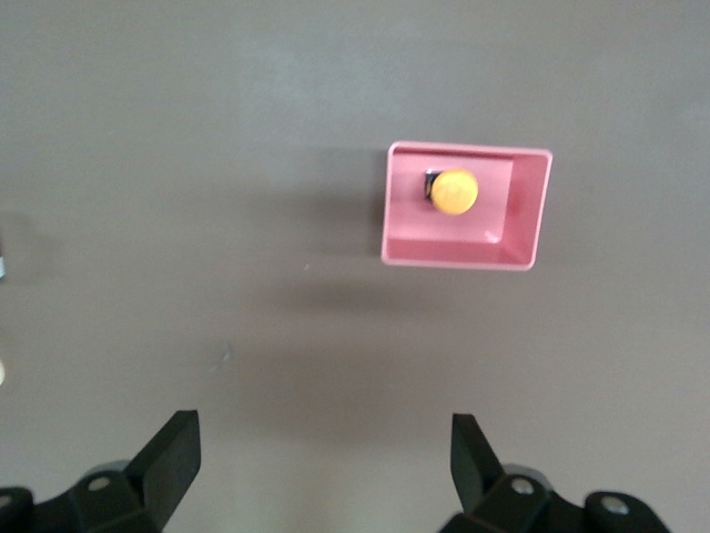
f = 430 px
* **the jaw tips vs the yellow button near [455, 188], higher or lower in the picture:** lower
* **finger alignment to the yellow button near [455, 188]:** 3.8 in right / 4.1 in up
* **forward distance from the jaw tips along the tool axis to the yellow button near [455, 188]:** 8.4 in
